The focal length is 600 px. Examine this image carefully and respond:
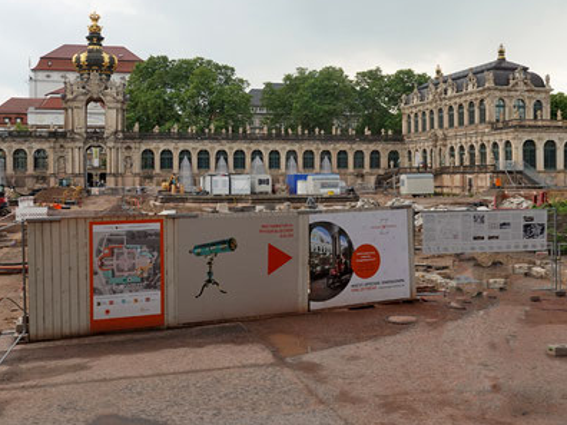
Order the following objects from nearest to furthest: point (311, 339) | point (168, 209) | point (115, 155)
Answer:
point (311, 339) → point (168, 209) → point (115, 155)

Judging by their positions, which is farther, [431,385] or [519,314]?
[519,314]

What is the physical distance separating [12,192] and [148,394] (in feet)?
216

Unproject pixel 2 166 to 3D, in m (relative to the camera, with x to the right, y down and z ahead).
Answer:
(-35.19, -5.81, 78.00)

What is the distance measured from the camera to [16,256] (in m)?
25.1

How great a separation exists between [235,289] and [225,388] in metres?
4.16

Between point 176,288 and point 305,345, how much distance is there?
305 centimetres

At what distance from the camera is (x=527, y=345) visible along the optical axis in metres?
11.1

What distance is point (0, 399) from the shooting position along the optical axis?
8.92m

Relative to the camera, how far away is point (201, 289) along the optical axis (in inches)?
509

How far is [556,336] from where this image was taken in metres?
11.5

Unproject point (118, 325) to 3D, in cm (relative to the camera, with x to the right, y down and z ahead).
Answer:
(-326, 223, 1231)

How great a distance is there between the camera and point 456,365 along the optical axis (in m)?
10.0

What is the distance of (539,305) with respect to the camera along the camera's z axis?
46.9 ft

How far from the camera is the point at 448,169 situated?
69.5 meters

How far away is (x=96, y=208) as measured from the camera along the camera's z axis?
50.0m

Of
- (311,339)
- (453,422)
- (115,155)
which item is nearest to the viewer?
(453,422)

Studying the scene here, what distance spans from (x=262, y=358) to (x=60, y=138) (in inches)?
2850

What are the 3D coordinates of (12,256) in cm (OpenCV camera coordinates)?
(-1089, 176, 2517)

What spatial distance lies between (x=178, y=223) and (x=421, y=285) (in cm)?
752

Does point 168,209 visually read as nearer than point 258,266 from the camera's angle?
No

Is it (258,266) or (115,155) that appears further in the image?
(115,155)

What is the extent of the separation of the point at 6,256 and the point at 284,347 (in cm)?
1775
